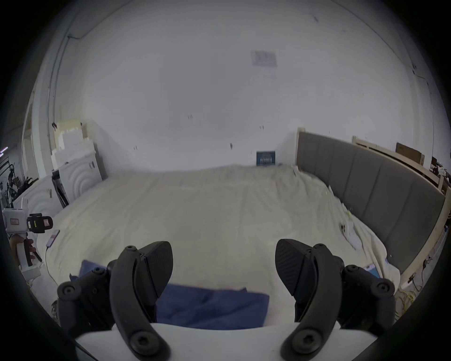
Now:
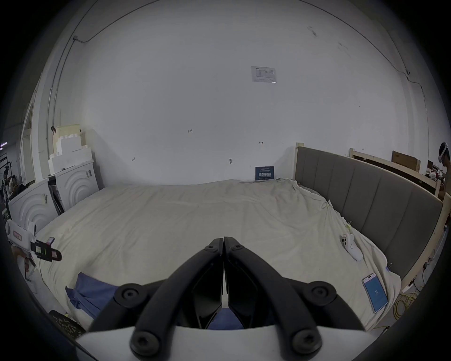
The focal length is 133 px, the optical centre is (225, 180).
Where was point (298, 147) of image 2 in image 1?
[299, 132]
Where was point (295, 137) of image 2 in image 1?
[296, 122]
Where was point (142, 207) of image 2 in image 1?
[144, 194]
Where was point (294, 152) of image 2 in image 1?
[296, 137]
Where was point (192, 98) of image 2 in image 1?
[192, 85]
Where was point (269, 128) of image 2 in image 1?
[270, 113]
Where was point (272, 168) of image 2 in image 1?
[273, 153]
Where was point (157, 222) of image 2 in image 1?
[158, 208]
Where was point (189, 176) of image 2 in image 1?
[191, 162]
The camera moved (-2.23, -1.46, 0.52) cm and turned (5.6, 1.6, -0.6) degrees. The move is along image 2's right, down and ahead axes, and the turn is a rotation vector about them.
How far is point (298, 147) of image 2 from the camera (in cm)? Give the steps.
In image 1: (299, 132)
Lens distortion: too large to triangulate
Depth ≈ 100.6 cm
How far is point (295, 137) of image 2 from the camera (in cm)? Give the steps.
In image 1: (296, 122)
Lens distortion: too large to triangulate
Depth ≈ 108.1 cm
